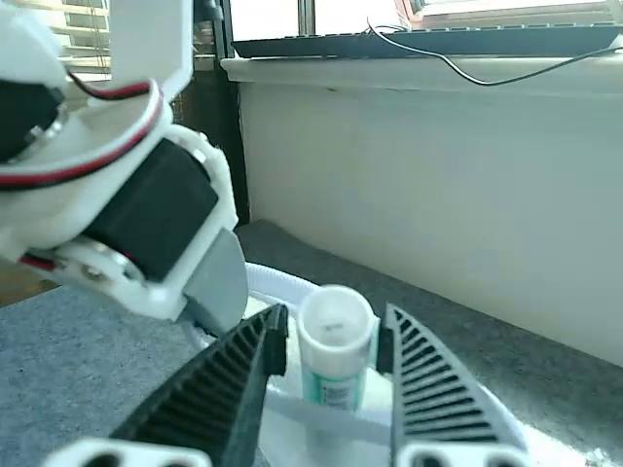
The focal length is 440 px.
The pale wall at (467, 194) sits 48 cm from the camera.
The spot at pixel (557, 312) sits 44 cm from the camera.
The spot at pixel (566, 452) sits 33 cm from the camera.
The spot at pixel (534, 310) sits 46 cm from the camera.
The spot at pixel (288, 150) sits 67 cm from the camera.
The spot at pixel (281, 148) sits 68 cm from the camera.
